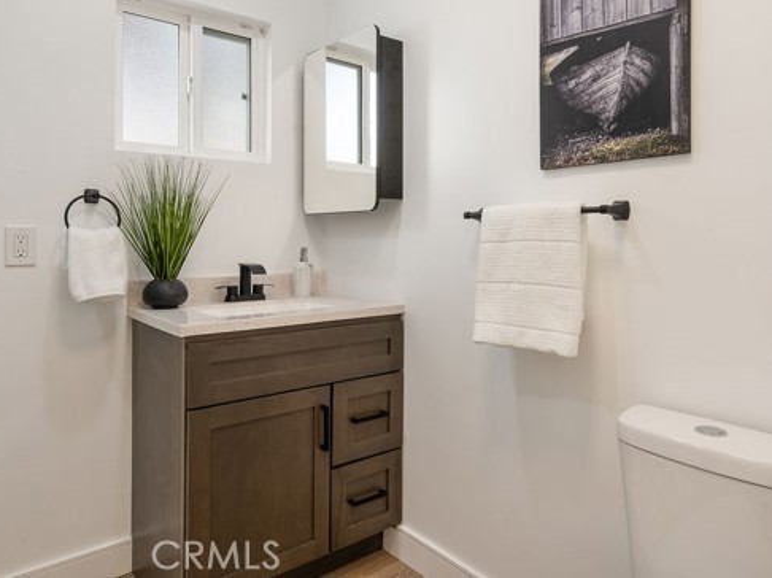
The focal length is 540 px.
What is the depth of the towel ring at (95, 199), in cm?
178.0
